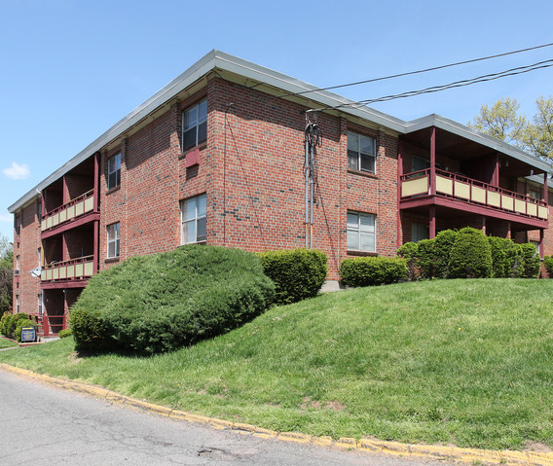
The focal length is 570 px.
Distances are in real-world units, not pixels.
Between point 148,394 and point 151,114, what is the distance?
40.9 feet

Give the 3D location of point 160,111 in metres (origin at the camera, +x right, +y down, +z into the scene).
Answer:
(-3.93, -4.12, 19.04)

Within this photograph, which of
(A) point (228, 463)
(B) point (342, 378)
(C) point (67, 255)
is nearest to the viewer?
(A) point (228, 463)

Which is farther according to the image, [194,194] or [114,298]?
[194,194]

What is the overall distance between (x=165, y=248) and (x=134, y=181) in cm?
392

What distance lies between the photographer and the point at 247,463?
19.3 ft

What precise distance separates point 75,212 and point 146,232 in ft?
28.2

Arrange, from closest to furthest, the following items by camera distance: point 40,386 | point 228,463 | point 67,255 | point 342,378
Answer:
point 228,463, point 342,378, point 40,386, point 67,255

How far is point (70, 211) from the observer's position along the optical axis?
2779cm

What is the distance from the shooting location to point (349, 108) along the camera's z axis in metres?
18.6

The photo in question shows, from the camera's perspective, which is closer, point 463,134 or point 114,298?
point 114,298

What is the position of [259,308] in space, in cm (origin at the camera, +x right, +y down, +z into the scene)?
(-39, 172, 1322)

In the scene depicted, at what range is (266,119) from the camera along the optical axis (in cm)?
1682

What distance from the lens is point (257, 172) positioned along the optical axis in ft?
54.2

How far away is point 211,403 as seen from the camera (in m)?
8.40

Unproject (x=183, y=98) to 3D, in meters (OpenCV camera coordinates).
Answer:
(-2.93, -4.23, 17.70)

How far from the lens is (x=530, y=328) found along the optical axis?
874 centimetres

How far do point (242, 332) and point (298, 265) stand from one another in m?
3.23

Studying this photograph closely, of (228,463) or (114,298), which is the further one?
(114,298)

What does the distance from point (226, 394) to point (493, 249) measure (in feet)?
42.0

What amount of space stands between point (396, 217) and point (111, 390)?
1333cm

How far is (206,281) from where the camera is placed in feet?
42.4

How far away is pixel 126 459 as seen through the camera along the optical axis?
242 inches
